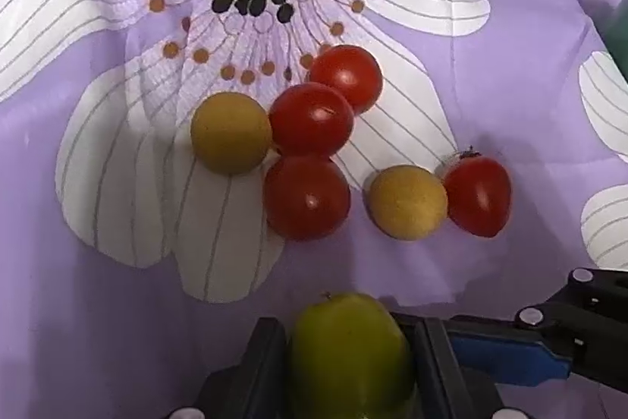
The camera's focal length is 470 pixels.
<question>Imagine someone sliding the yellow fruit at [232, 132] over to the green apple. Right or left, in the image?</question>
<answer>right</answer>
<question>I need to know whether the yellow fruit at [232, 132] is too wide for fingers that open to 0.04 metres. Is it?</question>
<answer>no</answer>
